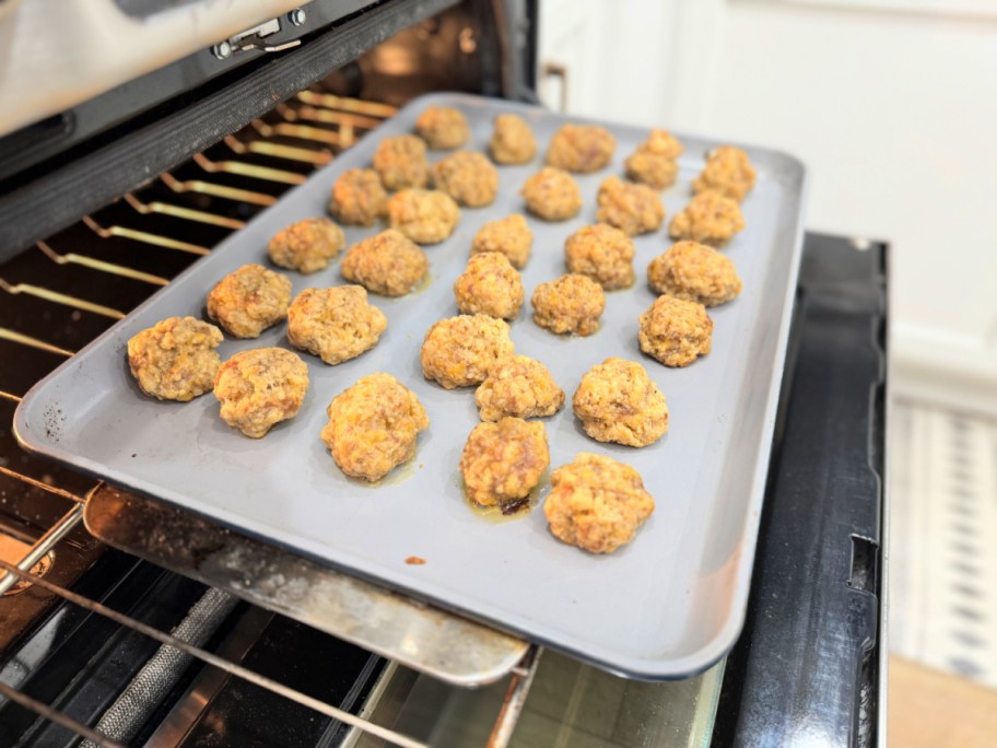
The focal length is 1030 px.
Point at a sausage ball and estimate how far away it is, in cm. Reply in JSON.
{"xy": [374, 427], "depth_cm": 41.3}
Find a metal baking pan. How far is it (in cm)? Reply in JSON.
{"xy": [424, 499], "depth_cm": 41.3}
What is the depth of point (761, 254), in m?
0.554
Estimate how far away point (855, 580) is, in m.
0.397
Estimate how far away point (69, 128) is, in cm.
29.7
